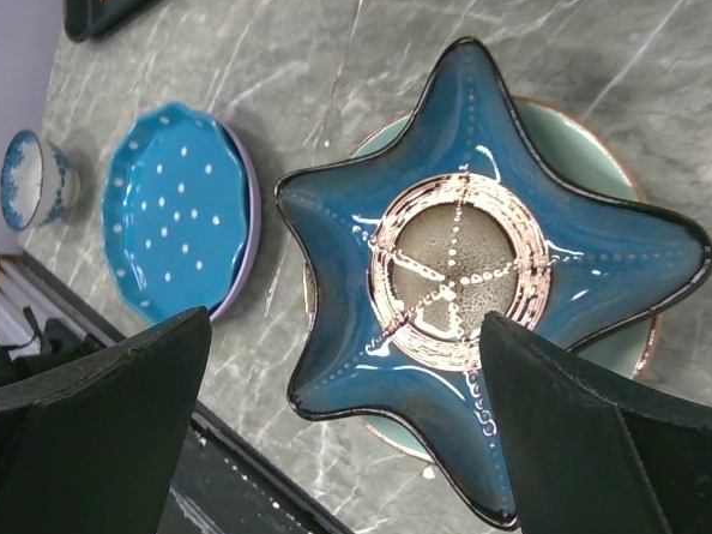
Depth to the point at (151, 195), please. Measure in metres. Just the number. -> 0.444
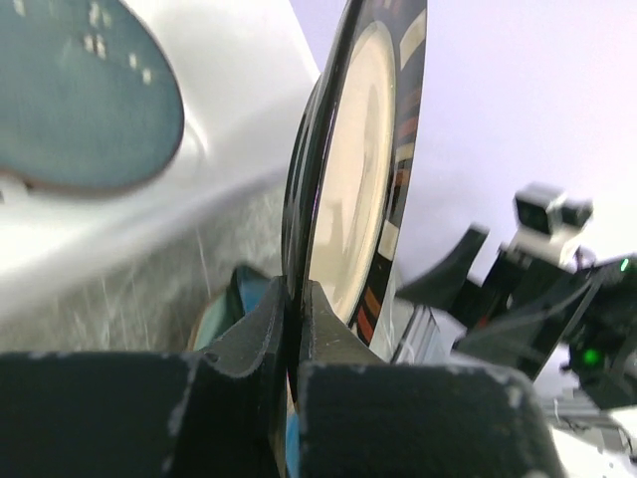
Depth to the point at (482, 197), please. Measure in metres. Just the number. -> 0.700
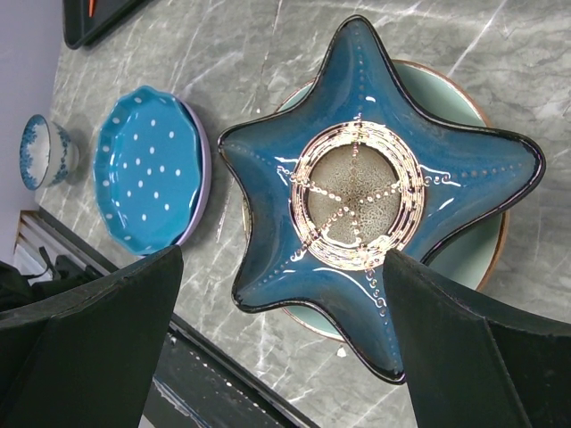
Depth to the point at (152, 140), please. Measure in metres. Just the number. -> 0.419
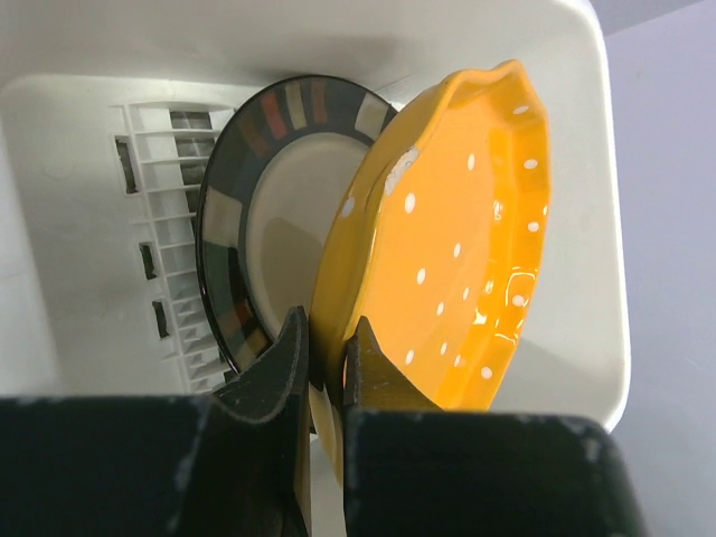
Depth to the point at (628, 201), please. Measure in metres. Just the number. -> 0.625
